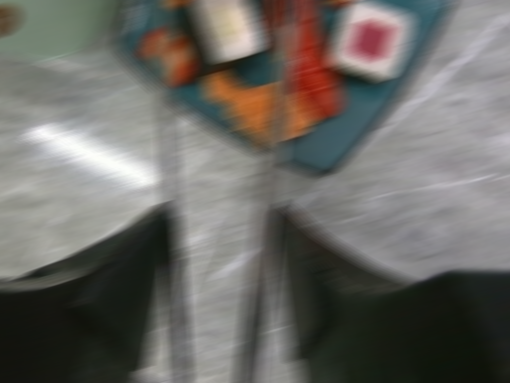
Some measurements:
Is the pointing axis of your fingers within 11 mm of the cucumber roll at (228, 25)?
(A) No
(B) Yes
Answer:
A
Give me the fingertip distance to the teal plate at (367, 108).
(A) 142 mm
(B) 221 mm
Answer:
A
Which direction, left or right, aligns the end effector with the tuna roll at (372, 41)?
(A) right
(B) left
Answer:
A
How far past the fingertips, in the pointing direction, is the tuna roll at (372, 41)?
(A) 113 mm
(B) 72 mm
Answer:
A
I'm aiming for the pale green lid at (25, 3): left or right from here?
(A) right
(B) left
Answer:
B
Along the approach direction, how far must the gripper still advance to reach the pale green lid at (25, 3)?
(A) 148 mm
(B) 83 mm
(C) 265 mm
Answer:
B
